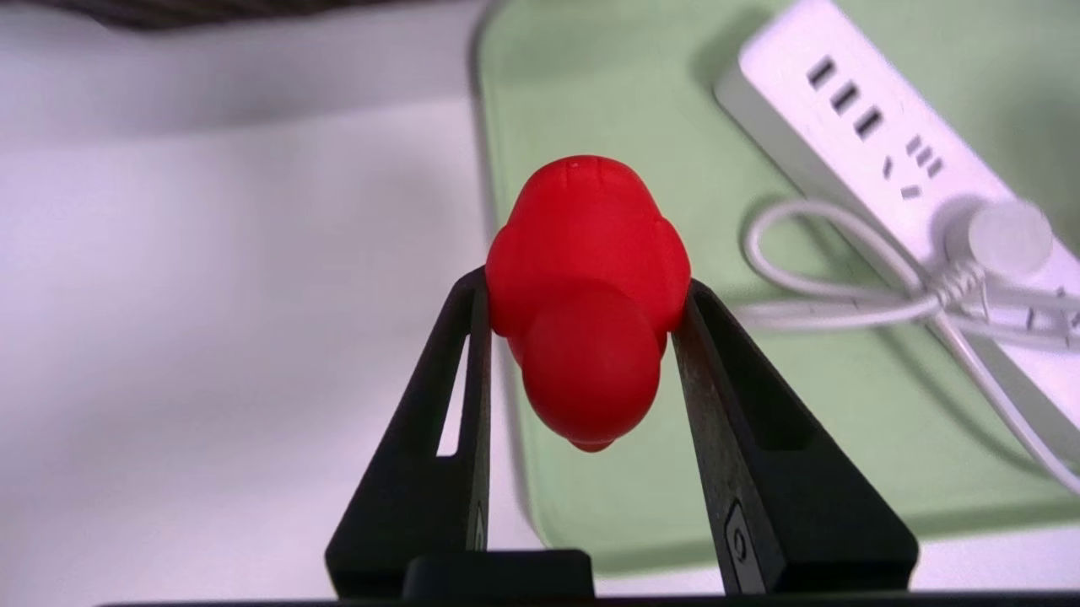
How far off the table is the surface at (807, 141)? Around 3.0 cm
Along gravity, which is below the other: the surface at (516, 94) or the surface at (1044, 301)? The surface at (516, 94)
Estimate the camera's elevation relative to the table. Around 25.4 cm
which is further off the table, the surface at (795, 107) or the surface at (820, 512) The surface at (820, 512)
